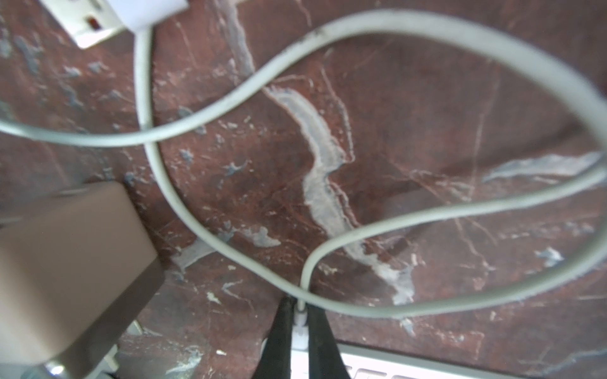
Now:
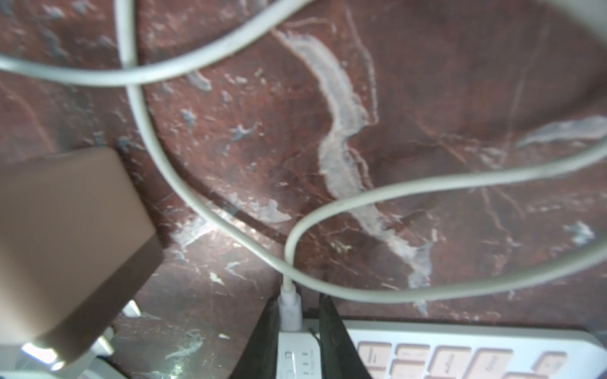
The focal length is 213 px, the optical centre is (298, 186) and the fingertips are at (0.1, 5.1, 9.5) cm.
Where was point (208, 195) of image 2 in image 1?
[205, 222]
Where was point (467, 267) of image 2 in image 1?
[447, 288]
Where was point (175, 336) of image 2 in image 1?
[175, 352]
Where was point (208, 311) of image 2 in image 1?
[206, 328]
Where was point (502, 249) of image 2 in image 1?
[479, 272]
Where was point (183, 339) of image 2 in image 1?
[182, 355]
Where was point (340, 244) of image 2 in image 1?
[327, 267]
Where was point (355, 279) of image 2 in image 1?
[343, 299]
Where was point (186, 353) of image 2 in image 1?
[186, 369]
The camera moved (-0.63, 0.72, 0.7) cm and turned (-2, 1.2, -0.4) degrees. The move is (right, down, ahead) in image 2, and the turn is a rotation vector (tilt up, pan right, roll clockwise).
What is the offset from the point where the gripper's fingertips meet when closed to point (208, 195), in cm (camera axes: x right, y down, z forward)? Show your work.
Match in image 1: (205, 222)
Lens distortion: small, but non-square pixels can throw off triangulation
Depth by eye ≈ 7.7 cm
Right of the camera = (x - centre x) · depth / focal length = (208 - 298) · 7.7 / 213 = -3.3 cm
Down from the camera = (y - centre y) · depth / focal length = (195 - 186) · 7.7 / 213 = 0.3 cm
Offset = (right, down, depth) - fingertips = (-3.3, 0.3, 7.7) - (0.1, 5.1, 9.5) = (-3.4, -4.8, -1.8) cm
Would closing now pinch that exact spot? no
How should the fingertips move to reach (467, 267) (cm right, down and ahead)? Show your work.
Match in image 1: (447, 288)
Lens distortion: small
With the camera's turn undone = (447, 288) rotated by (2, -1.2, 0.4) degrees = (438, 279)
Shift in x = 438 - 467 = -29 px
Pixels from centre = 438 - 298 = 140 px
Depth = (focal length · move right - pixels from centre · move ahead) / shift = (213 · (-0.63) - 140 · 0.7) / (-29) = (-134.19 - 98) / (-29) = -232.19 / (-29) = 8.0 cm
Right of the camera ≈ 6.4 cm
Down from the camera ≈ 2.8 cm
Offset = (right, down, depth) - fingertips = (6.4, 2.8, 8.0) - (0.1, 5.1, 9.5) = (6.3, -2.3, -1.5) cm
Would closing now pinch that exact spot? no
